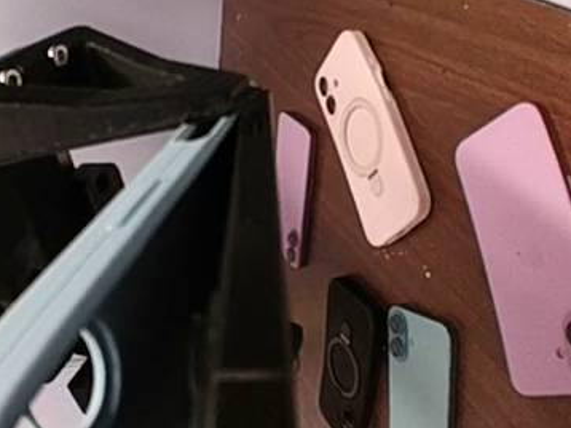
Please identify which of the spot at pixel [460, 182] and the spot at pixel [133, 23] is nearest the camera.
the spot at pixel [460, 182]
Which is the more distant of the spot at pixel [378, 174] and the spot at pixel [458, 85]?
the spot at pixel [378, 174]
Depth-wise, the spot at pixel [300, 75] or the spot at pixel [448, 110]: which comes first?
the spot at pixel [448, 110]
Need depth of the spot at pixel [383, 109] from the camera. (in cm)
roughly 35.3 cm
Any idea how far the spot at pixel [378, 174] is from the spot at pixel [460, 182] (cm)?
roughly 7.1 cm
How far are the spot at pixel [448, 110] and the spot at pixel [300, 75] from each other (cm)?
roughly 20.8 cm
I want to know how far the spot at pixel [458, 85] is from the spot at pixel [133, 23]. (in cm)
roughly 52.6 cm
